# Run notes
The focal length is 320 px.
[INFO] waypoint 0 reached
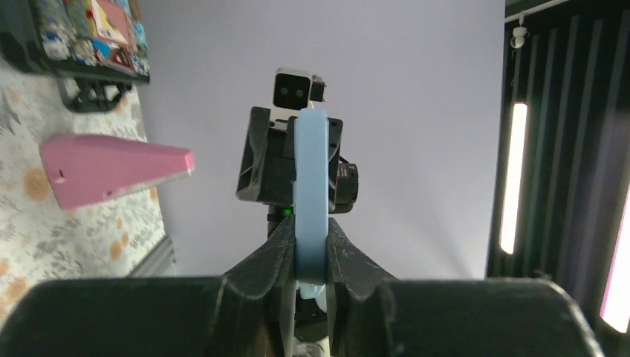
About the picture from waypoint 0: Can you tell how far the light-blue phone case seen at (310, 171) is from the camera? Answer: It's 4.7 inches away.
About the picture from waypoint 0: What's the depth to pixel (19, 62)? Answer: Roughly 16.2 inches.
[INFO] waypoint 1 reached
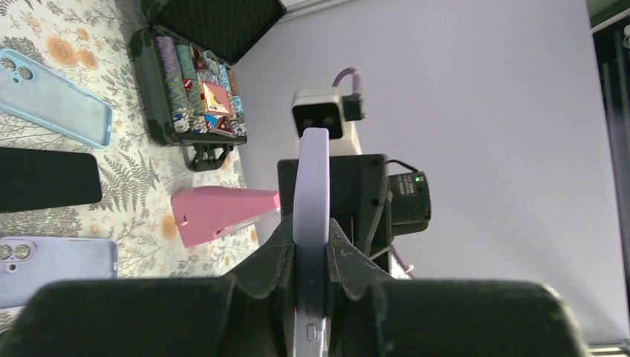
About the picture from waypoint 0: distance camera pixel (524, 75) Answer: Its depth is about 94.2 inches.
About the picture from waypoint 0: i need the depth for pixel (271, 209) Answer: Depth: 18.1 inches.
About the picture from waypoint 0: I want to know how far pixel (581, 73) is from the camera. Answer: About 76.8 inches.
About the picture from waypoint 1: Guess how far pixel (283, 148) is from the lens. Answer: About 37.1 inches.
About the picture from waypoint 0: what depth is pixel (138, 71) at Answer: That's 25.5 inches.
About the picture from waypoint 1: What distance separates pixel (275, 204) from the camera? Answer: The depth is 23.4 inches.
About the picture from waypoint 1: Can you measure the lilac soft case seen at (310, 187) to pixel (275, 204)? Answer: About 19.0 inches, straight-line.
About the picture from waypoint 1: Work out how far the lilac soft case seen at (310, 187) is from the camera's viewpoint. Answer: 4.7 inches.
